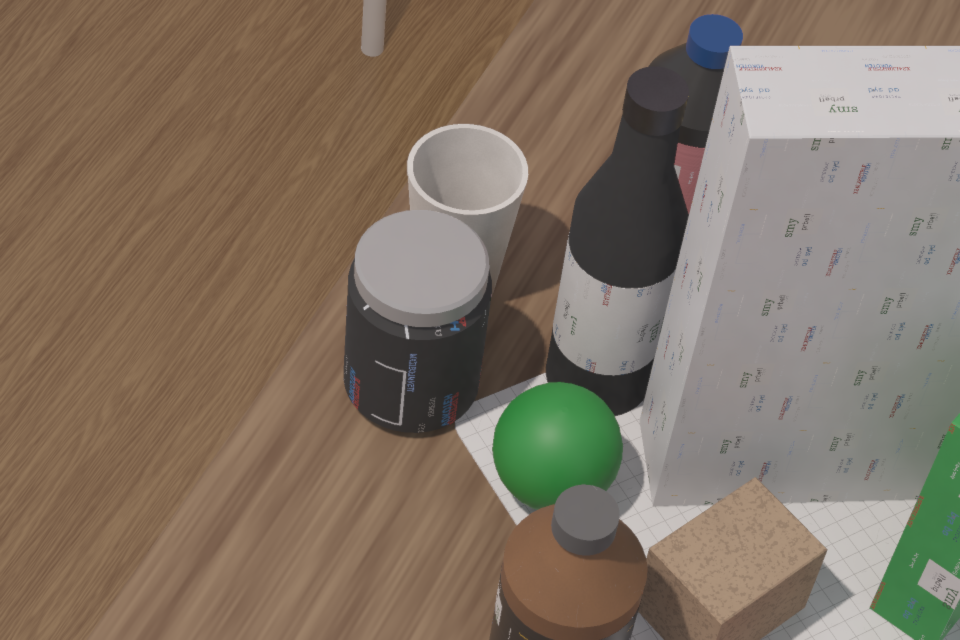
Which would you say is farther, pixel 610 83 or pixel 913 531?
pixel 610 83

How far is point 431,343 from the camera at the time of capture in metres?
1.094

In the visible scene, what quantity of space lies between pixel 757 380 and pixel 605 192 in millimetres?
121

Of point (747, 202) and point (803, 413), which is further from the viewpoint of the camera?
point (803, 413)

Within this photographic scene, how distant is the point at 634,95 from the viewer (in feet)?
3.324

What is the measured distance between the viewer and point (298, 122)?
2.566 m

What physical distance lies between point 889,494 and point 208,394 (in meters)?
1.264

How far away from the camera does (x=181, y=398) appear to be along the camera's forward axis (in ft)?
7.556

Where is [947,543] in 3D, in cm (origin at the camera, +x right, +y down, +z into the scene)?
(22.9, 11.0, 104.0)

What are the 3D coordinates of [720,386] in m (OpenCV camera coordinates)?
(0.120, 0.033, 1.062)

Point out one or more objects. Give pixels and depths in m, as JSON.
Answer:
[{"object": "box", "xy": [731, 570], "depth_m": 1.056}, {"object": "jar", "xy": [416, 321], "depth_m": 1.084}]

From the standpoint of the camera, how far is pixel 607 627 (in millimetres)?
986

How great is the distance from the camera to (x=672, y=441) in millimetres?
1098

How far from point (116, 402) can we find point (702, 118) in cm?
123.8

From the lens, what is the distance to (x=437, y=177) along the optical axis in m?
1.194

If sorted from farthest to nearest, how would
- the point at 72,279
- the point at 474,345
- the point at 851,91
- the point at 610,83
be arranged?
the point at 72,279, the point at 610,83, the point at 474,345, the point at 851,91

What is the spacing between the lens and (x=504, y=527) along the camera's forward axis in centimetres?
113.3

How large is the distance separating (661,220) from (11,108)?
1630 millimetres
